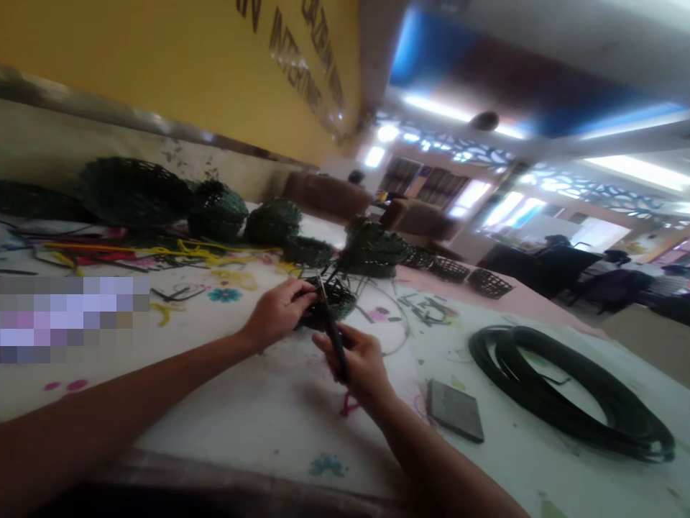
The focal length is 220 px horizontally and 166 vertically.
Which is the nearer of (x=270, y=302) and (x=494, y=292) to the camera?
(x=270, y=302)

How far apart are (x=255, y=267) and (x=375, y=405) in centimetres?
48.3

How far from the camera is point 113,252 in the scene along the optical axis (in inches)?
18.66

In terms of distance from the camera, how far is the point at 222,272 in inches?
20.69

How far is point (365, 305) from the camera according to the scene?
0.572 meters

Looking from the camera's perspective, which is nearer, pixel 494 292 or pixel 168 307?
pixel 168 307

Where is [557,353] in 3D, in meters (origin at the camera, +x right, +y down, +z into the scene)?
(0.533, 0.314, 0.570)

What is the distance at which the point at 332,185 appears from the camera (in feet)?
5.613

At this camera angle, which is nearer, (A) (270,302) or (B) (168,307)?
(A) (270,302)

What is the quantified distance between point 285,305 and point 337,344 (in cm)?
9.0

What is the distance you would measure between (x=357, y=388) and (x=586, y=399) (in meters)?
0.595

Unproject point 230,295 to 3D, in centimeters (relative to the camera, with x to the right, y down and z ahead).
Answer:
(-23.8, 10.1, 45.3)

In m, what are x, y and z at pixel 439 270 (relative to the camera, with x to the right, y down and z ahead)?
(0.410, 0.065, 0.992)

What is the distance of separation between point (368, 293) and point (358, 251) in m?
0.162

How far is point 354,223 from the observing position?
2.117 feet

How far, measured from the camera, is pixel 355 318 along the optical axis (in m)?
0.505

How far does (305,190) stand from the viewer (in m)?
1.776

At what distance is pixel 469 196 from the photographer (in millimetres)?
6076

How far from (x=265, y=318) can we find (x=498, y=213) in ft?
24.823

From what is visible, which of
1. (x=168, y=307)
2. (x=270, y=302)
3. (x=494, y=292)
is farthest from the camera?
(x=494, y=292)

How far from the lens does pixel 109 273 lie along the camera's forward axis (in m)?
0.408

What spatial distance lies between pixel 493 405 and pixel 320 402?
304 mm

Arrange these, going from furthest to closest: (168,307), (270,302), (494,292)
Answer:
1. (494,292)
2. (168,307)
3. (270,302)
